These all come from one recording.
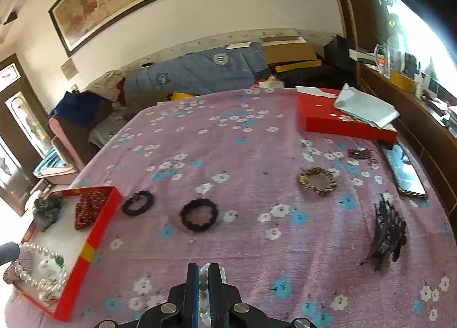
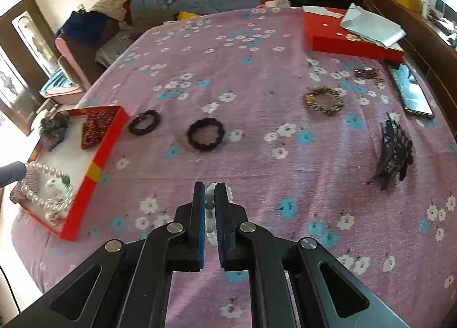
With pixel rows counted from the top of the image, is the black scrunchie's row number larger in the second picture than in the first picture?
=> no
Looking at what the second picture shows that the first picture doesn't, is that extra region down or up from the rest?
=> down
